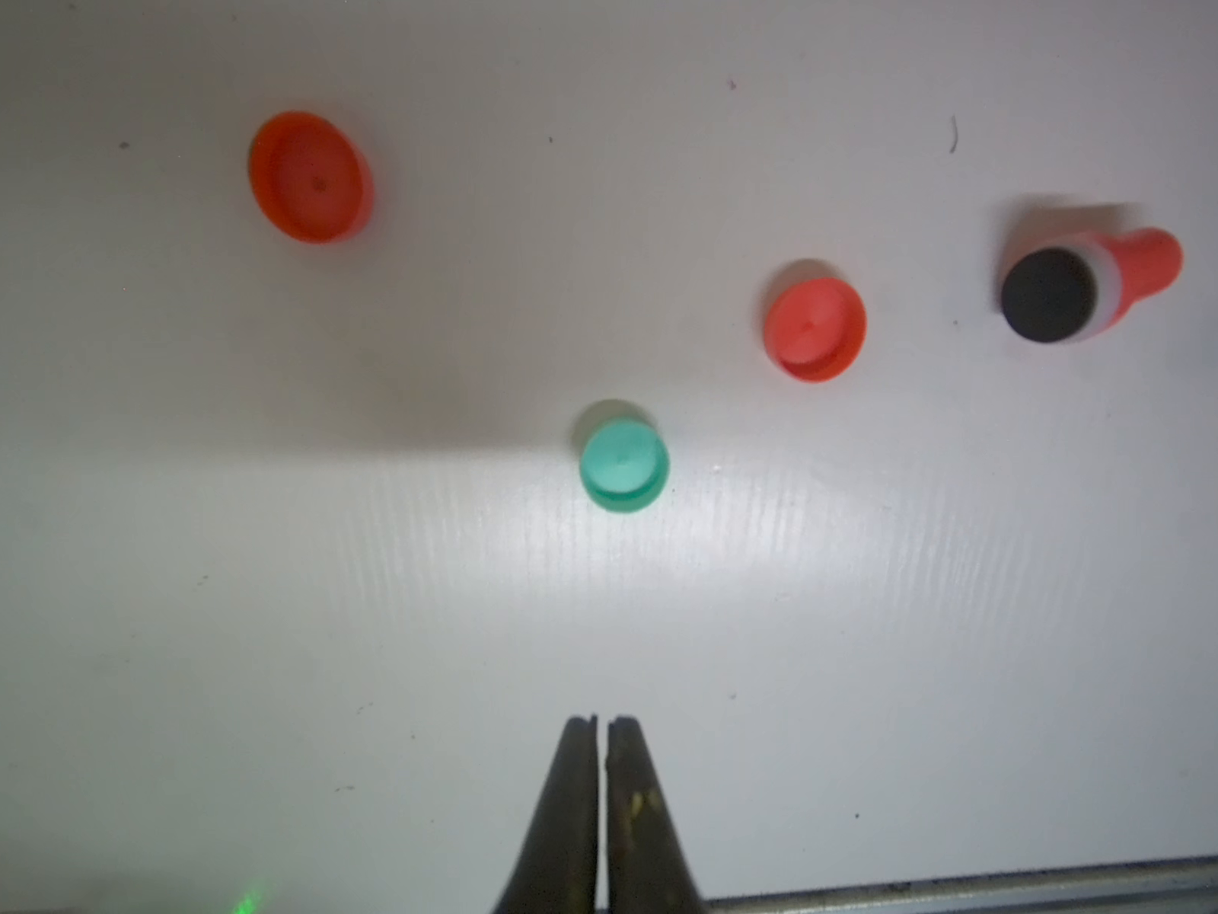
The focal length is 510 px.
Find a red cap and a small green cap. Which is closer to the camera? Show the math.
Red cap: pixel (308, 166), depth ≈ 12.4 cm
Small green cap: pixel (623, 458), depth ≈ 15.2 cm
Depths: 12.4 < 15.2
Closer to the camera: red cap
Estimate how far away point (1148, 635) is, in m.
0.19
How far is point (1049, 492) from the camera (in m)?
0.17
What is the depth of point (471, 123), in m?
0.12
